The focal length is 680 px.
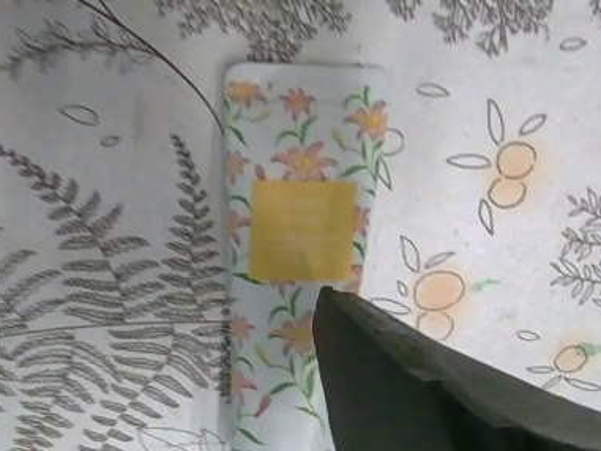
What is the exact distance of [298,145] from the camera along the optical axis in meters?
0.16

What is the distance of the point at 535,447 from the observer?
7.3 cm

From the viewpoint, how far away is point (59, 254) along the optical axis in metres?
0.16

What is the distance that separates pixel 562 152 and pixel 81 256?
0.389 ft

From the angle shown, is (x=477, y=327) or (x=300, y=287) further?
(x=477, y=327)

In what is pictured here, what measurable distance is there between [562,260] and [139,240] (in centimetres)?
10.6

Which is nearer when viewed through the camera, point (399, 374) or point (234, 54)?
point (399, 374)

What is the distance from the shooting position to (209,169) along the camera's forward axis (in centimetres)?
16.0

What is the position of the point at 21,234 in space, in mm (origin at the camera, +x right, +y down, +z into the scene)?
(-67, 2, 155)

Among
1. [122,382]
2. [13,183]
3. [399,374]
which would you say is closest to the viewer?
[399,374]

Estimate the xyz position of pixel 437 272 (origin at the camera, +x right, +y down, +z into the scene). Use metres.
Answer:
(0.033, 0.012, 0.181)

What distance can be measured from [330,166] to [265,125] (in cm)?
1.8

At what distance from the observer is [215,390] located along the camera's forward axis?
17.8cm

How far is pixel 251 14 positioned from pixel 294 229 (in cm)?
5.0

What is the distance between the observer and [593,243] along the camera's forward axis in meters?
0.19

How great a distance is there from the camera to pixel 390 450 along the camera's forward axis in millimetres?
109

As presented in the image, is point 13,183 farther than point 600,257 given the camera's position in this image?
No

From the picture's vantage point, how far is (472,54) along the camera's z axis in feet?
0.54

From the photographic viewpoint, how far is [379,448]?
11.3 centimetres

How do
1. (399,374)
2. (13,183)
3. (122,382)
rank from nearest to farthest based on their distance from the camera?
(399,374) < (13,183) < (122,382)

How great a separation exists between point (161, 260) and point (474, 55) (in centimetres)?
8.7

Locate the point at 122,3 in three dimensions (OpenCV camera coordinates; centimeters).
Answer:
(-3.9, -4.9, 14.4)

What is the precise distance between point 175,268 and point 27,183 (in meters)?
0.04
